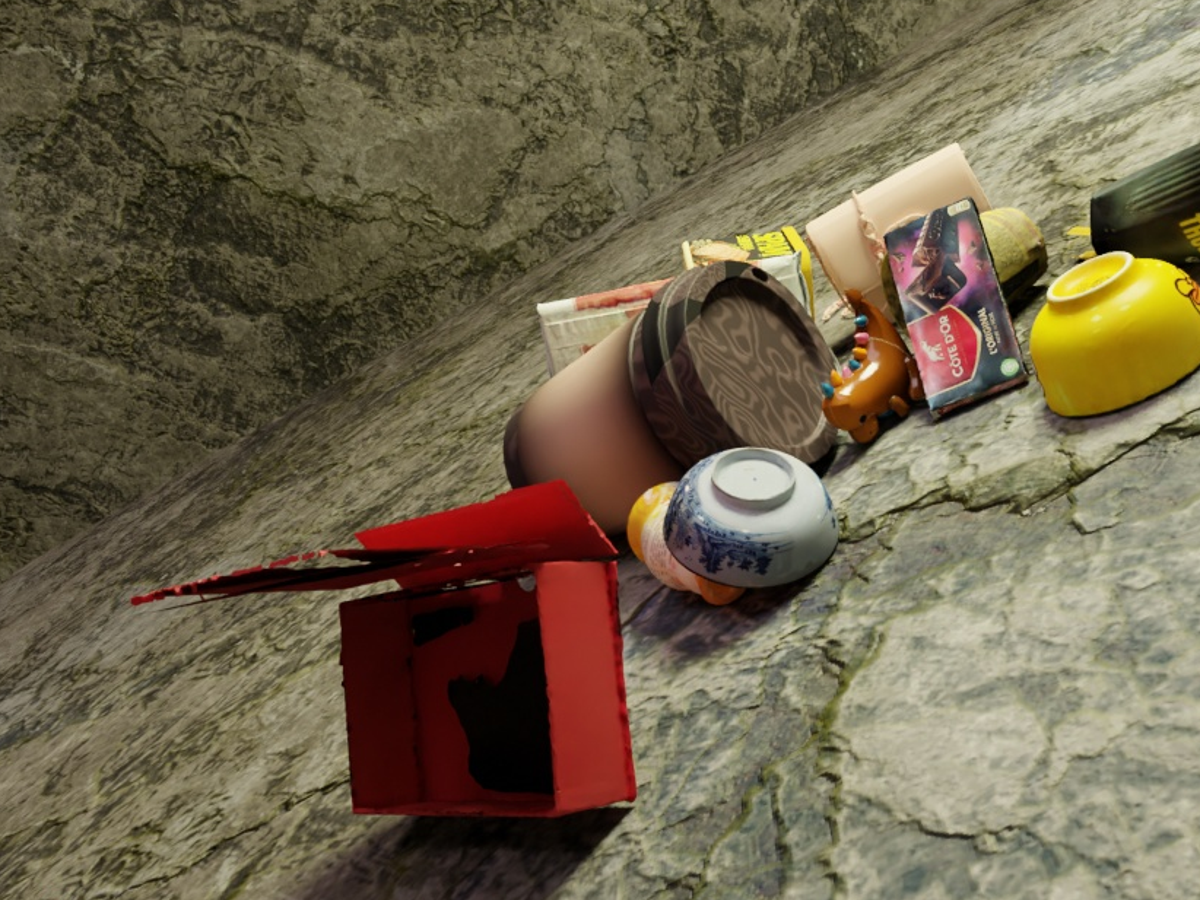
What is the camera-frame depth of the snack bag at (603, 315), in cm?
111.3
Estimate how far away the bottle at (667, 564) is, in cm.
88.4
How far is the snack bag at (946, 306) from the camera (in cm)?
95.6
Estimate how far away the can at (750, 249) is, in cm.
120.0
